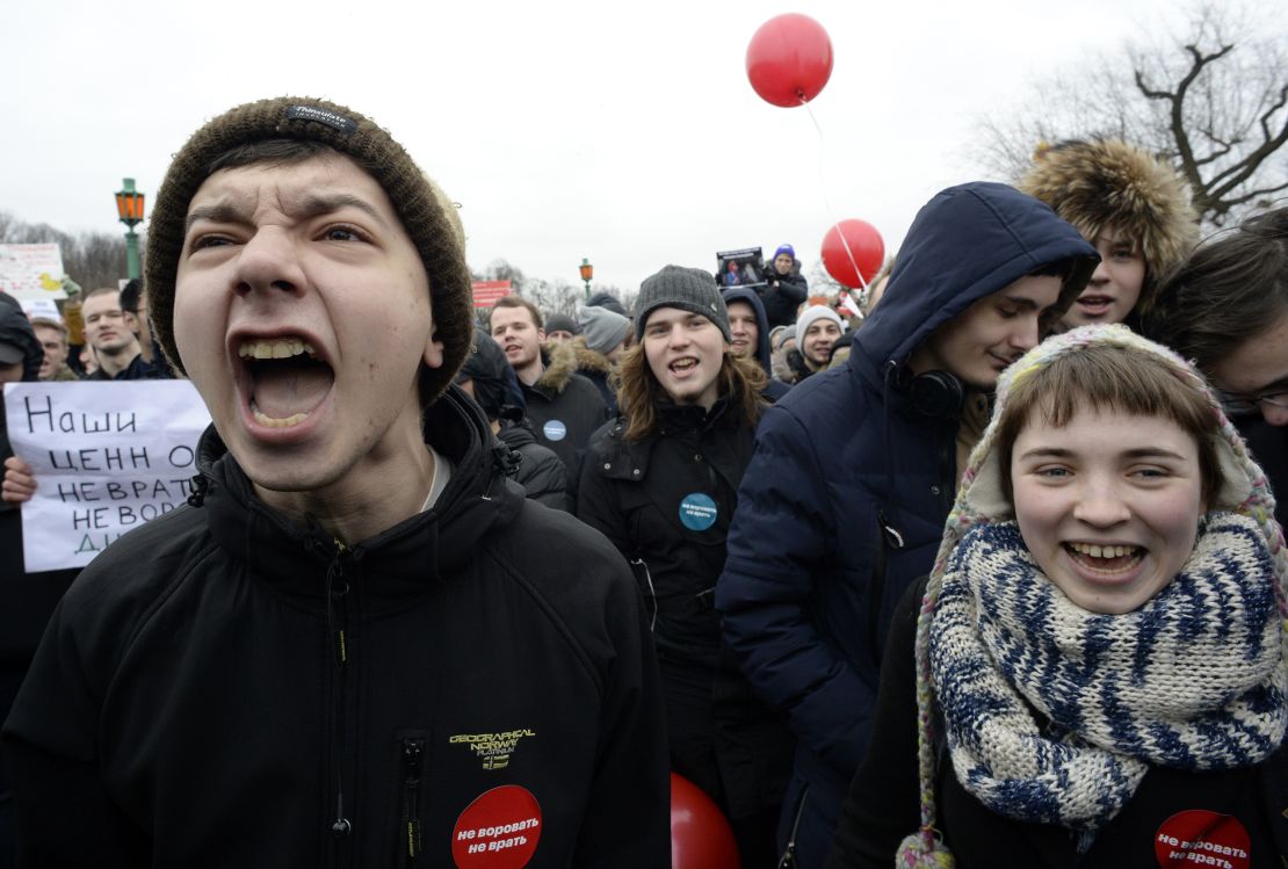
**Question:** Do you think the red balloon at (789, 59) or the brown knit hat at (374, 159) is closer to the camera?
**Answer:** The brown knit hat.

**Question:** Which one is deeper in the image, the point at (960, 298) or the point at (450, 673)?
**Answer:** The point at (960, 298).

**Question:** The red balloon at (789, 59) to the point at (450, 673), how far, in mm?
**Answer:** 2550 mm.

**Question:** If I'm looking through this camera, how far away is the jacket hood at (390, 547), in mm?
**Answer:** 708 mm.

